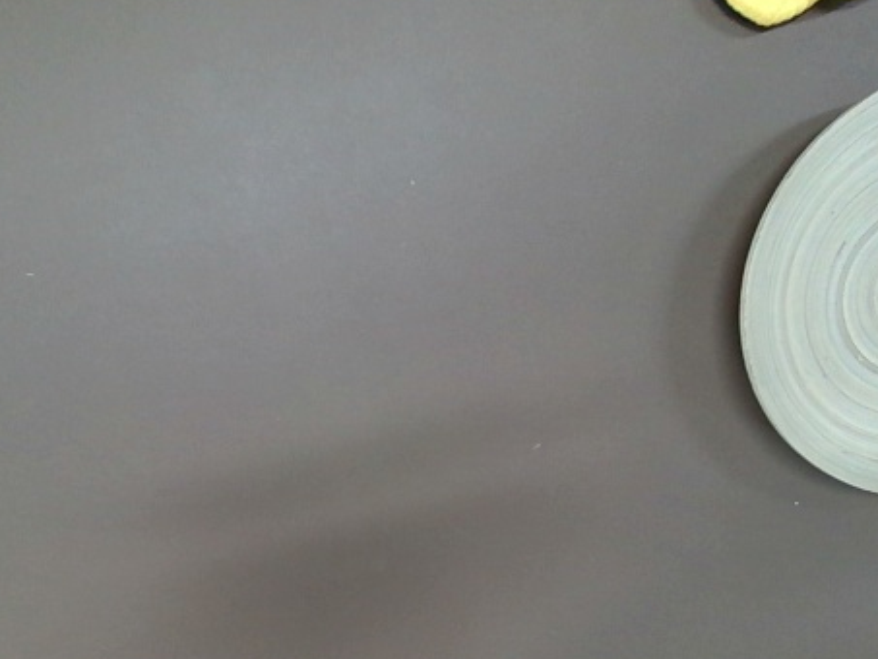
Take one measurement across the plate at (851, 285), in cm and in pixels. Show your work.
True size ≈ 26.5 cm
Opposite edges: (850, 111), (850, 483)
Apparent size = 483 − 111 = 372 px
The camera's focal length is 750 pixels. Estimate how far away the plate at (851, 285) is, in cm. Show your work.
Distance from the camera = focal length × true size / apparent size = 750 × 26.5 / 372 = 53.4 cm
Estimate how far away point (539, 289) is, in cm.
54.5
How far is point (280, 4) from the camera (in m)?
0.502
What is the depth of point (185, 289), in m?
0.540
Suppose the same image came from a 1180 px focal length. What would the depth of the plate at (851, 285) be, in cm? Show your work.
Distance from the camera = focal length × true size / apparent size = 1180 × 26.5 / 372 = 84.1 cm
